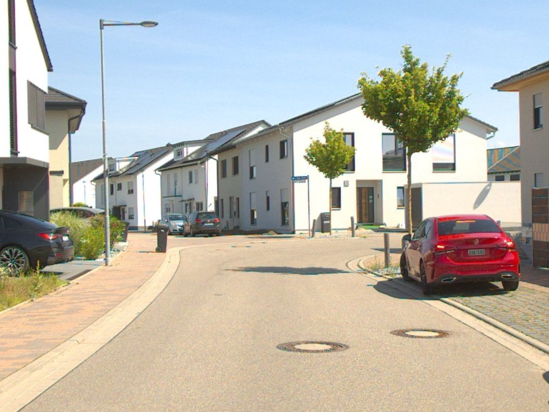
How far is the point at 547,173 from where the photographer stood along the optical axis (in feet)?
95.0

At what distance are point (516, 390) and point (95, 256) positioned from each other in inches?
756

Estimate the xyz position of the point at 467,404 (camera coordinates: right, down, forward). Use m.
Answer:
(1.59, 1.55, 6.71)

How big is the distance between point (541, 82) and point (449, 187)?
15.8 m

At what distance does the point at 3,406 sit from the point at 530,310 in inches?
330

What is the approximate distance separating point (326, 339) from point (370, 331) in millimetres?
933

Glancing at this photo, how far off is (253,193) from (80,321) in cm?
4506

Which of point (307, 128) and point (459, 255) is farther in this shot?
point (307, 128)

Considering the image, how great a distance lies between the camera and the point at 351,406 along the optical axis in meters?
6.64

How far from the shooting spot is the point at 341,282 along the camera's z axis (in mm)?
18383

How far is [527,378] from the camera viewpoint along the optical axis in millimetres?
7772

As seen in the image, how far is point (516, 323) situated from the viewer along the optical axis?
1125 centimetres

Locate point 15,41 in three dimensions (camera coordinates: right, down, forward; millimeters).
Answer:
(-7977, -4826, 25477)

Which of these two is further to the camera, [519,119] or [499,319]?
[519,119]

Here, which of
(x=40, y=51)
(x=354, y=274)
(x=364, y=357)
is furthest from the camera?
(x=40, y=51)

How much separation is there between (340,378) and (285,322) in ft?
13.0

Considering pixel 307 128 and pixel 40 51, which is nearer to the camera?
pixel 40 51

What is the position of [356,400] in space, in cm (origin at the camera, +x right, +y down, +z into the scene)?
(70, 156, 692)

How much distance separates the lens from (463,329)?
11086 millimetres

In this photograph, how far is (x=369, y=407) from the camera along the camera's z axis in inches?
263

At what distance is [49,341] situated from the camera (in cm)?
972

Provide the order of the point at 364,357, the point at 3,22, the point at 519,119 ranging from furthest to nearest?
the point at 519,119 > the point at 3,22 > the point at 364,357

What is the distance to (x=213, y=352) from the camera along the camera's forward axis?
919 centimetres
